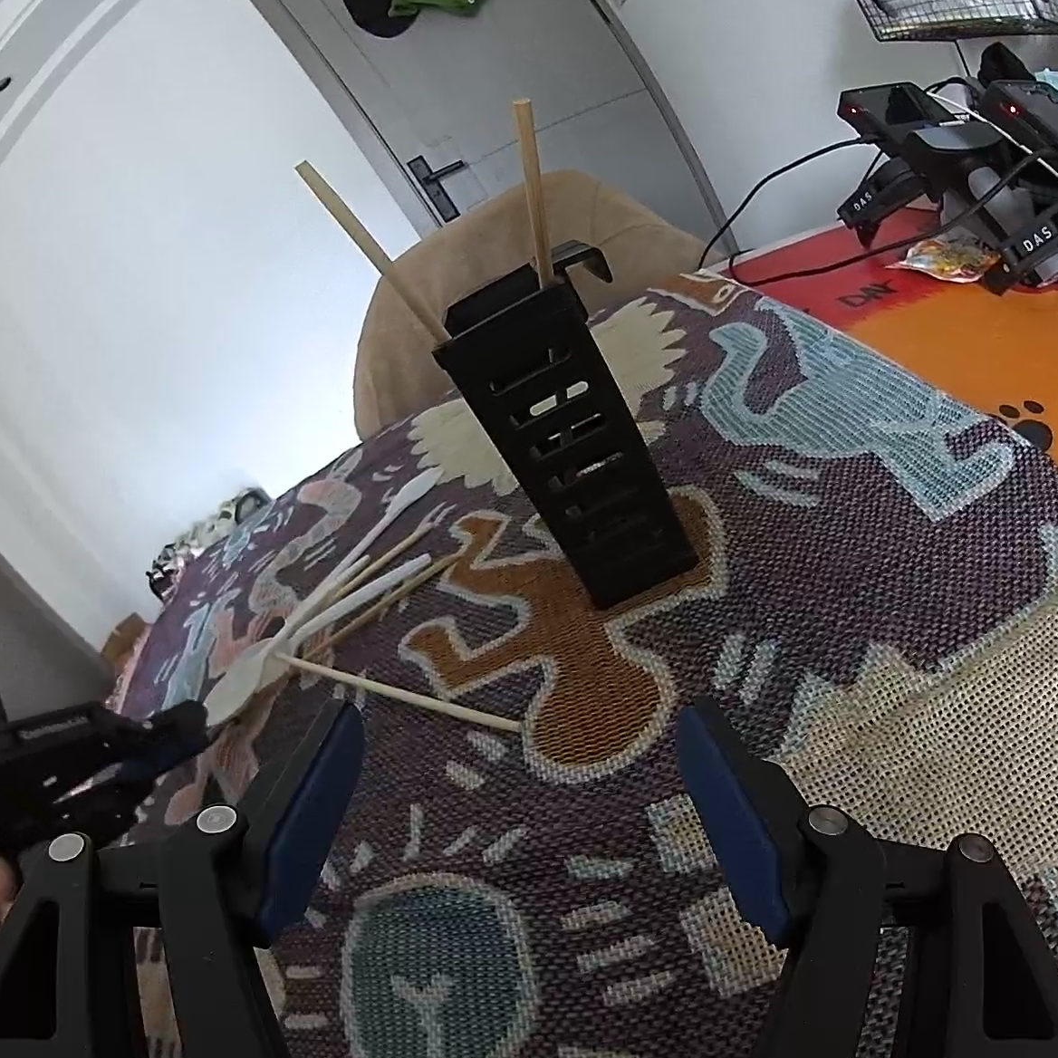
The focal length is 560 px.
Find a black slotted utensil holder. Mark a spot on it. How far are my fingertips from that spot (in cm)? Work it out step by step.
Where the fingertips would meet: at (520, 719), depth ≈ 12.9 cm
Black slotted utensil holder: at (580, 457), depth ≈ 18.4 cm
Ahead = object depth - fingertip depth = 18.4 - 12.9 = 5.5 cm
Right of the fingertips ≈ 2.0 cm
Down from the fingertips ≈ -7.2 cm
Total distance = √(ahead² + right² + down²) = √(5.5² + 2.0² + (-7.2)²) = 9.3 cm
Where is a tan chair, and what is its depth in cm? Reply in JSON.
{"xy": [496, 241], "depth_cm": 65.8}
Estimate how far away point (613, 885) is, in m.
0.138
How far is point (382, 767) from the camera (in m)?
0.220
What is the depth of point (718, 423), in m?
0.271
